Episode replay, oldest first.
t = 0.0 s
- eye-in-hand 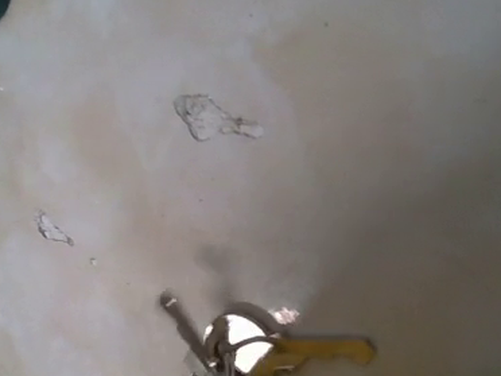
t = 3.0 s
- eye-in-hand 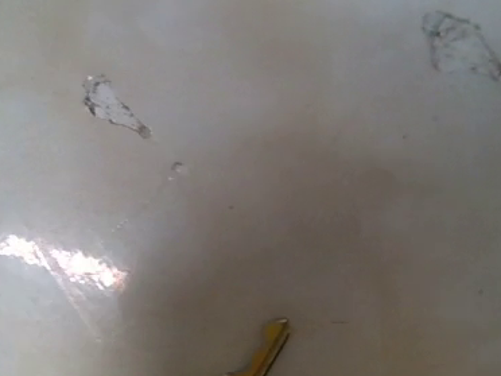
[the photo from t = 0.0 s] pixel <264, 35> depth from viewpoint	7.6 centimetres
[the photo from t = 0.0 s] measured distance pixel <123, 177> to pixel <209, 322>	3.1 centimetres
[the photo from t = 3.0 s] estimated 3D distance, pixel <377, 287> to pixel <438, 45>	3.6 centimetres
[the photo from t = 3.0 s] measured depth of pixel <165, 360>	9.1 centimetres
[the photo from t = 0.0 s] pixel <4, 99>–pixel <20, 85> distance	0.7 centimetres
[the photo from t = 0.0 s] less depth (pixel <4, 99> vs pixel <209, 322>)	pixel <209, 322>
